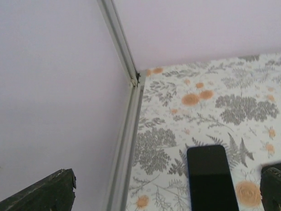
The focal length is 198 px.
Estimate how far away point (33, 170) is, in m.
0.226
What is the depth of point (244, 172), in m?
0.336
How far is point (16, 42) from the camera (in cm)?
21.9
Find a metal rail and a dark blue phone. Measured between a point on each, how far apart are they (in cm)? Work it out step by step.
Metal rail: pixel (126, 136), depth ≈ 45.2 cm
Dark blue phone: pixel (211, 182), depth ≈ 32.9 cm
Difference in the image plane ≈ 17.5 cm
Depth difference = 45.2 - 32.9 = 12.3 cm
Distance = √(difference in the image plane² + depth difference²) = √(17.5² + 12.3²) = 21.4 cm
